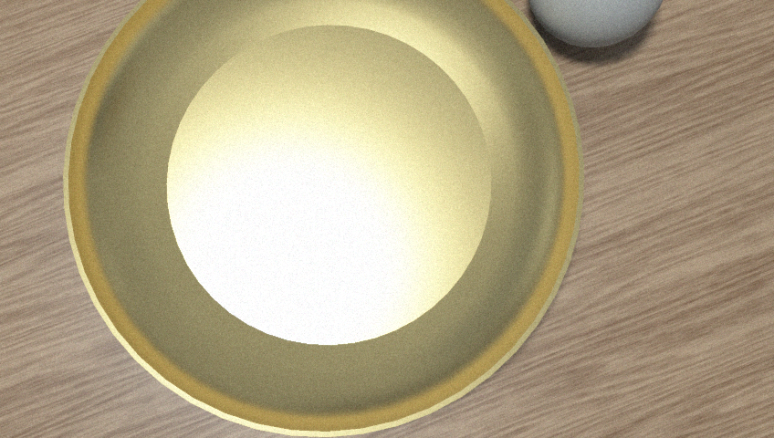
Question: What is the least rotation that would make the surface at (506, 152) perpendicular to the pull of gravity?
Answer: 21 deg

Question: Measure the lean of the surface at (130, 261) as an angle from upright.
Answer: 58 deg

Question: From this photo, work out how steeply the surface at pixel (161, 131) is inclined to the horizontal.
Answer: 21 deg

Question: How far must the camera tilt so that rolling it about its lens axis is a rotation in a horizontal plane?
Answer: 7 deg

